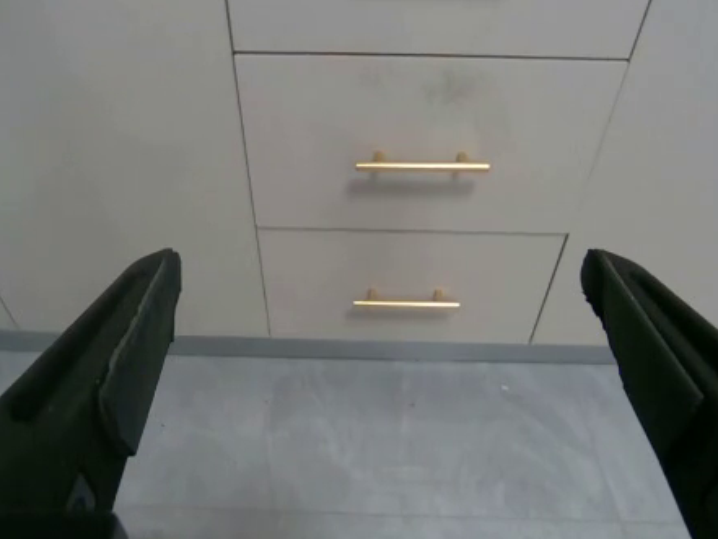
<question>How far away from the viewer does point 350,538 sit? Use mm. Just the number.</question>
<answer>664</answer>
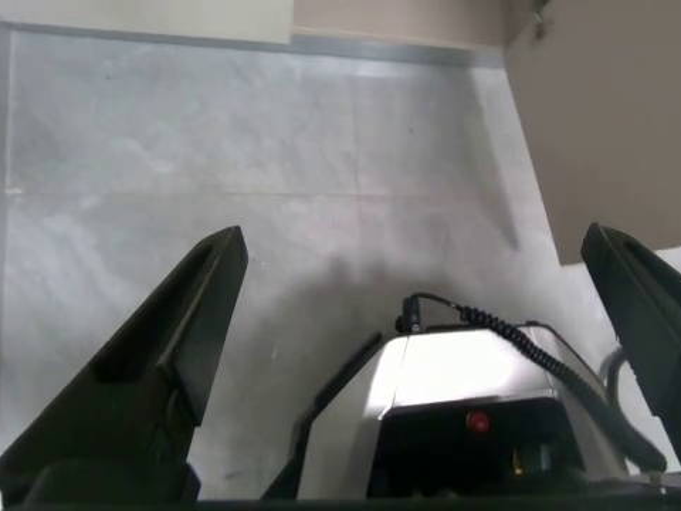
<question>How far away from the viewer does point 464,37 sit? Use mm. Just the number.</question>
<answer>754</answer>
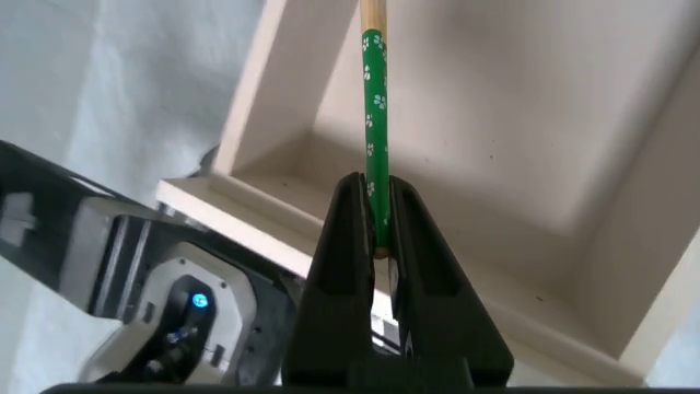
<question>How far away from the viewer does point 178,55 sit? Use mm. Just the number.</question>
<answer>886</answer>
